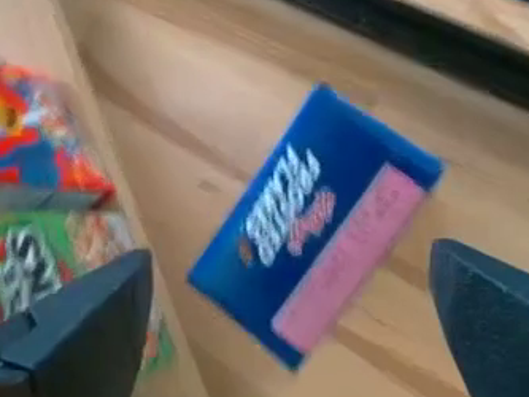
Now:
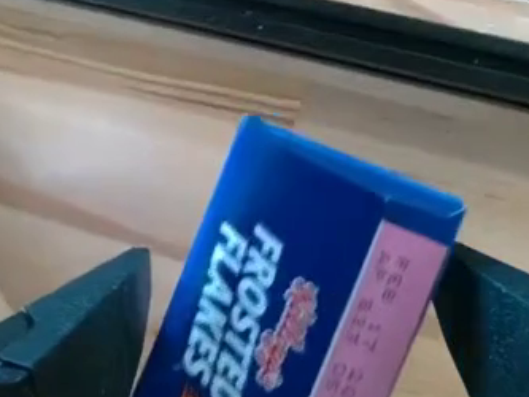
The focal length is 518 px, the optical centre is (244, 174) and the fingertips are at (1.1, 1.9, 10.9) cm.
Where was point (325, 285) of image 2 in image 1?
[340, 196]
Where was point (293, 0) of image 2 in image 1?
[395, 3]
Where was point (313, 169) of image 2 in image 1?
[350, 123]
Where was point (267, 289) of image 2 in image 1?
[305, 192]
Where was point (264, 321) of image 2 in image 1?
[299, 212]
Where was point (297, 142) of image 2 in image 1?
[346, 106]
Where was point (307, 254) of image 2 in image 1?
[334, 175]
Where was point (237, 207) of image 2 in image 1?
[299, 139]
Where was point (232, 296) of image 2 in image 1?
[284, 192]
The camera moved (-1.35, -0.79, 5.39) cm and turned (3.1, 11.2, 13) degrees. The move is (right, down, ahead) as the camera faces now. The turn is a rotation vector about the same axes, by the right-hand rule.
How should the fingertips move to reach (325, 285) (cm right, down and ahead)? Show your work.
Same point in image 1: (340, 196)
Lens distortion: small
With the camera's turn undone = (340, 196) rotated by (-3.1, -11.2, -13) degrees = (244, 213)
Shift in x = 244 - 325 = -81 px
Pixels from centre = 244 - 244 = 0 px
Depth = (focal length * move right - pixels from centre * move ahead) / shift = (518 * (-1.35) - 0 * 5.39) / (-81) = (-699.3 - 0) / (-81) = -699.3 / (-81) = 8.6 cm
Right of the camera = (x - centre x) * depth / focal length = (325 - 244) * 8.6 / 518 = 1.3 cm
Down from the camera = (y - centre y) * depth / focal length = (285 - 174) * 8.6 / 518 = 1.8 cm
Offset = (right, down, depth) - fingertips = (1.3, 1.8, 8.6) - (1.1, 1.9, 10.9) = (0.2, -0.1, -2.3) cm
Would the fingertips close on that exact spot? yes
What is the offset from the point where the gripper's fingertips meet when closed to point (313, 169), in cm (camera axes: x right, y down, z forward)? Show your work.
Same point in image 1: (350, 123)
Lens distortion: small
With the camera's turn undone = (350, 123) rotated by (-3.1, -11.2, -13) degrees = (237, 141)
Shift in x = 237 - 313 = -76 px
Pixels from centre = 237 - 244 = -7 px
Depth = (focal length * move right - pixels from centre * move ahead) / shift = (518 * (-1.35) - (-7) * 5.39) / (-76) = (-699.3 - (-37.73)) / (-76) = -661.57 / (-76) = 8.7 cm
Right of the camera = (x - centre x) * depth / focal length = (313 - 244) * 8.7 / 518 = 1.2 cm
Down from the camera = (y - centre y) * depth / focal length = (169 - 174) * 8.7 / 518 = -0.1 cm
Offset = (right, down, depth) - fingertips = (1.2, -0.1, 8.7) - (1.1, 1.9, 10.9) = (0.1, -2.0, -2.2) cm
Would the fingertips close on that exact spot? no
